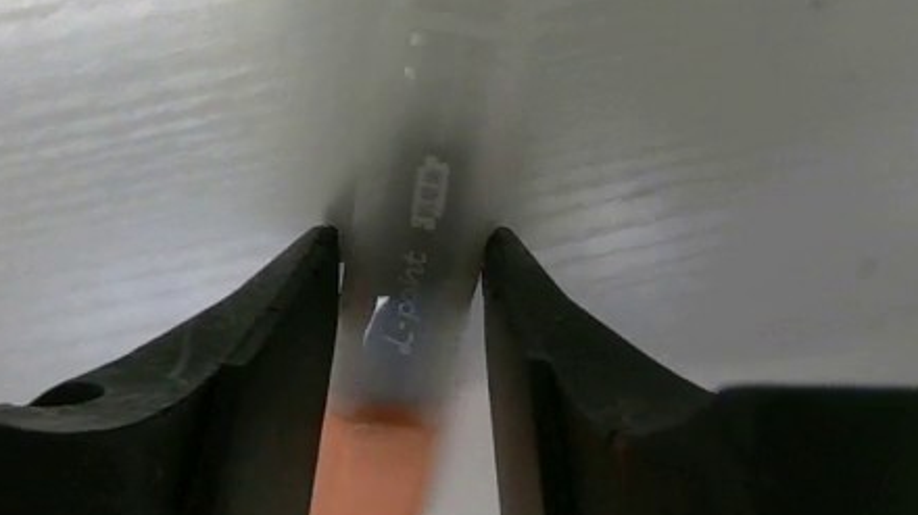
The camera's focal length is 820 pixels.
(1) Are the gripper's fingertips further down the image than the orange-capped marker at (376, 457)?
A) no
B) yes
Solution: A
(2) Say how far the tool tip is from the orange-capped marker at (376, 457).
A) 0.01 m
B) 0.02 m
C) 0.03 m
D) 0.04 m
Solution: D
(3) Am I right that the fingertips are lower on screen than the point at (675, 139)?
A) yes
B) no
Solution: A
